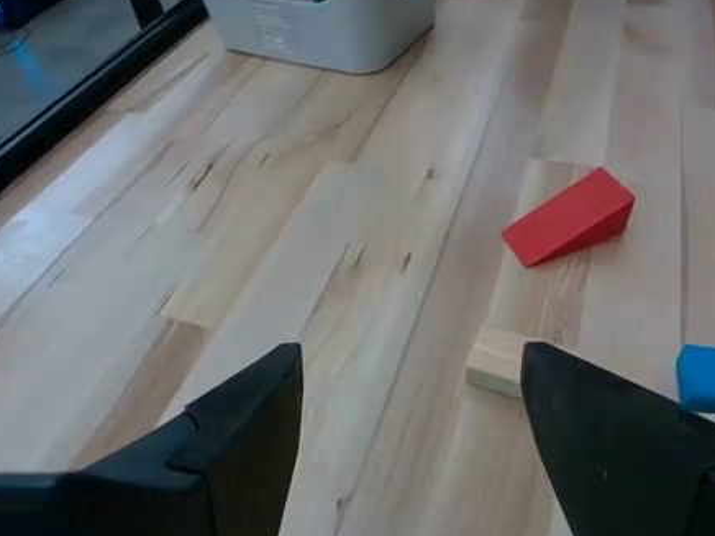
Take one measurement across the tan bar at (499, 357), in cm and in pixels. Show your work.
Physical size ≈ 2.7 cm
Edges: (489, 389), (509, 331)
Size in the image = √((509 - 489)² + (389 - 331)²) = 61 px
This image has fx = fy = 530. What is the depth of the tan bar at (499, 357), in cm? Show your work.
Distance from the camera = focal length · physical size / size in the image = 530 · 2.7 / 61 = 23.5 cm
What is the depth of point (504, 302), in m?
0.268
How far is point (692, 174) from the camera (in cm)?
31.4
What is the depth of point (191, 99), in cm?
44.2
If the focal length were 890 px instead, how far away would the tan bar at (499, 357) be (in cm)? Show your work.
Distance from the camera = focal length · physical size / size in the image = 890 · 2.7 / 61 = 39.4 cm
